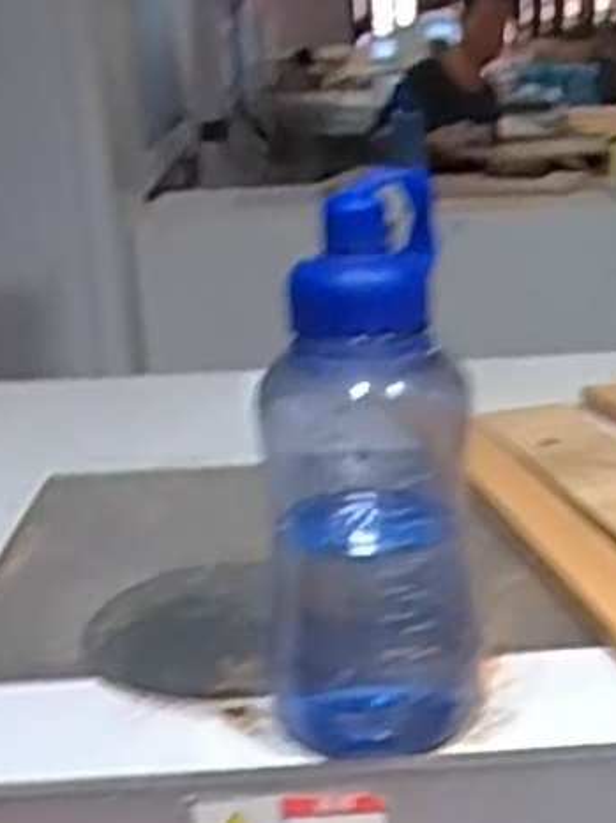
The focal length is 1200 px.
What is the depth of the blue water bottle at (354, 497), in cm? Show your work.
Endpoints: (357, 178), (383, 756)
Real size ~ 28.0 cm
Apparent size = sqrt((383 - 357)**2 + (756 - 178)**2) = 579 px
Distance = focal length * real size / apparent size = 1200 * 28.0 / 579 = 58.0 cm
